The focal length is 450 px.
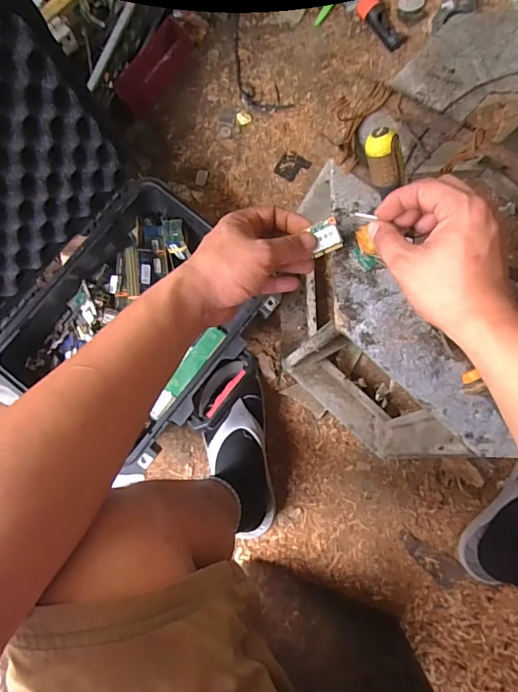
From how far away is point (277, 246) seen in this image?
346 millimetres

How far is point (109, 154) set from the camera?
24.50 inches

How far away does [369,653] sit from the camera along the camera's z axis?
0.707 metres

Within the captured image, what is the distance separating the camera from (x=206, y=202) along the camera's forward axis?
0.781 metres

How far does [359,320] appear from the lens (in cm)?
39.0

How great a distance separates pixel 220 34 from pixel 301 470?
0.780 meters

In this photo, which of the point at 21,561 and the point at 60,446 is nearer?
the point at 21,561

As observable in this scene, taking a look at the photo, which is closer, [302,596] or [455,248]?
[455,248]

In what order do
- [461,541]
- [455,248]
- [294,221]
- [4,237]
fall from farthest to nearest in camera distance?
[461,541] → [4,237] → [294,221] → [455,248]

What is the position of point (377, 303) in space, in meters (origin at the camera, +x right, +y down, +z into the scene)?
(0.103, -0.037, 0.391)

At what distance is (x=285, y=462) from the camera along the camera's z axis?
29.50 inches

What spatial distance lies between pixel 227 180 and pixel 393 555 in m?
0.682

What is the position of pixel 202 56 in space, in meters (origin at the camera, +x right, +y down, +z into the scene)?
(-0.101, -0.516, 0.800)

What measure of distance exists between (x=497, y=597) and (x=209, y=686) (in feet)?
2.013

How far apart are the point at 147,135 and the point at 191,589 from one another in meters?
0.748

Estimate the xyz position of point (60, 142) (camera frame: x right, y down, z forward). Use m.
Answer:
(-0.247, -0.254, 0.559)

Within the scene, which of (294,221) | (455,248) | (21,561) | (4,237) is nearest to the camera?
(21,561)

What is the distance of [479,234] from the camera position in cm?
28.8

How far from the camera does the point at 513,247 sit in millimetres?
750

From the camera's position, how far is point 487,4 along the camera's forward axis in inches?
30.71

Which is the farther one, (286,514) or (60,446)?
(286,514)

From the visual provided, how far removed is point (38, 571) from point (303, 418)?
559 millimetres

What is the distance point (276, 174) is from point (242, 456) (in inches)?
18.79
